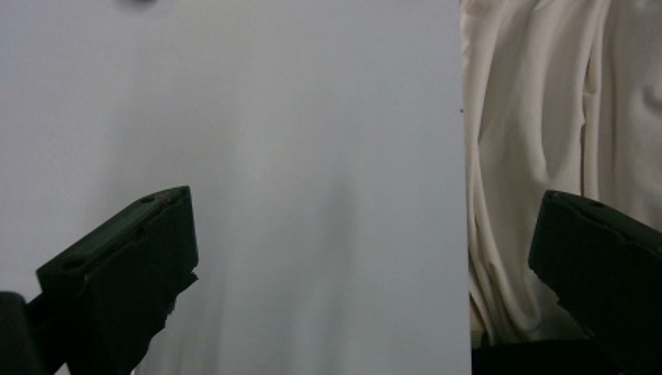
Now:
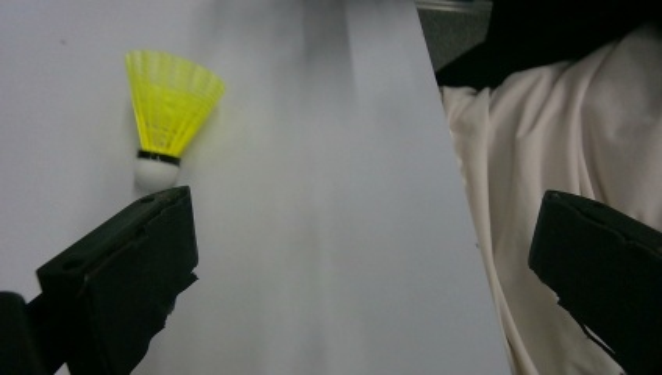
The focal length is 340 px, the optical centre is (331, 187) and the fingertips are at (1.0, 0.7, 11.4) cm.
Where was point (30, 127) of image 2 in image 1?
out of view
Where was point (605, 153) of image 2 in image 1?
[627, 27]
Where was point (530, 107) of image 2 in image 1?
out of view
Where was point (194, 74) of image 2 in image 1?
out of view
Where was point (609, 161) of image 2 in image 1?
[631, 35]
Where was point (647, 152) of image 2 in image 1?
out of view
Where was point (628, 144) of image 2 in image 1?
[657, 11]
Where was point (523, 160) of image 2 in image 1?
[535, 33]
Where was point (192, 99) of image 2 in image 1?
out of view
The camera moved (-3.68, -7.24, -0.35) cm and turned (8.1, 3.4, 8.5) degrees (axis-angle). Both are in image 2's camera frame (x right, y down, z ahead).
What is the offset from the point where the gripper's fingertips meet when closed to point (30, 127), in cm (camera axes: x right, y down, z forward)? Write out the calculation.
Same point in image 1: out of view, so can't triangulate
Depth ≈ 23.6 cm
Right of the camera ≈ -21.1 cm
Down from the camera ≈ -4.2 cm
Offset = (right, down, depth) − fingertips = (-21.1, -4.2, 23.6) − (1.0, 0.7, 11.4) = (-22.1, -4.9, 12.2) cm
Is that point where the fingertips would close? no
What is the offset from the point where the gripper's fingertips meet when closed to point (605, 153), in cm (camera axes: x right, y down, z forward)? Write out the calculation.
Same point in image 1: (627, 27)
Lens distortion: small
Without the rotation = (627, 27) rotated by (-8.1, -3.4, -8.5) degrees = (557, 52)
Disparity in y = 52 − 153 = -101 px
Pixels from centre = 52 − 187 = -135 px
Depth = (focal length × move down − pixels from centre × move ahead) / disparity = (340 × (-7.24) − (-135) × (-0.35)) / (-101) = (-2461.6 − 47.25) / (-101) = -2508.85 / (-101) = 24.8 cm
Right of the camera ≈ 20.2 cm
Down from the camera ≈ -2.5 cm
Offset = (right, down, depth) − fingertips = (20.2, -2.5, 24.8) − (1.0, 0.7, 11.4) = (19.2, -3.2, 13.4) cm
Is that point where the fingertips would close? no
